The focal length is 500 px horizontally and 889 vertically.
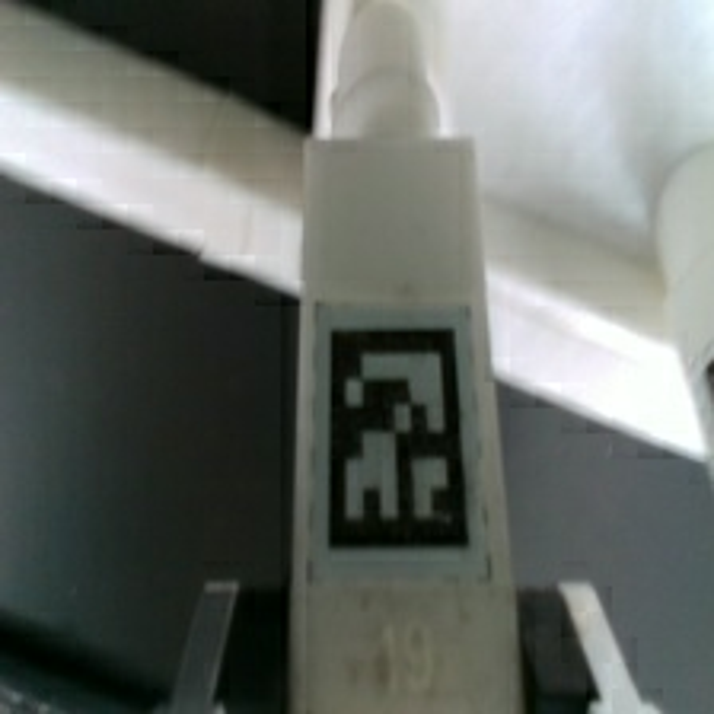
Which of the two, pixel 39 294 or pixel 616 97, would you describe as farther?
pixel 39 294

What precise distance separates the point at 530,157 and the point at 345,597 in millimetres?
144

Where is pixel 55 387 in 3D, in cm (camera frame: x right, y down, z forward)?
(-16.4, 1.1, 27.1)

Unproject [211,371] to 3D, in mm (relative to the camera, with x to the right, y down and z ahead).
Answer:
(-75, 6, 253)

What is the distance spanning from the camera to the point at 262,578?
0.331 m

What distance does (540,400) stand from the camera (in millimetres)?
237

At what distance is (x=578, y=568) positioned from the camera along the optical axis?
290 mm

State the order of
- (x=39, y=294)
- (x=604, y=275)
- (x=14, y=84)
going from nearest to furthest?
1. (x=14, y=84)
2. (x=604, y=275)
3. (x=39, y=294)

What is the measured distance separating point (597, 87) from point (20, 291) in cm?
25.8

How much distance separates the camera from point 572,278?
0.603ft

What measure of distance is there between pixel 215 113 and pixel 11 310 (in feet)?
0.470

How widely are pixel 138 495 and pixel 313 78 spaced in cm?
20.0

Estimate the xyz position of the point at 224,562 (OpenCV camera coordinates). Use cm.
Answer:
(-8.9, 7.7, 32.8)

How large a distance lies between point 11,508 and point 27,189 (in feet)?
0.549

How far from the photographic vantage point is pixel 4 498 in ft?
1.059

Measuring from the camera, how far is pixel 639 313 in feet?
0.609

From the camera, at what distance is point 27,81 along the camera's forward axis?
0.167 meters

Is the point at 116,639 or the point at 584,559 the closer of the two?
the point at 584,559

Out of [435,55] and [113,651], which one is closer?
[435,55]

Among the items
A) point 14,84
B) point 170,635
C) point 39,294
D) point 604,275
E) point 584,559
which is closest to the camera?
point 14,84

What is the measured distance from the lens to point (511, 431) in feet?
0.815

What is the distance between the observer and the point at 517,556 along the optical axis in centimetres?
29.1

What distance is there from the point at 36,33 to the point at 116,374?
11.1 cm
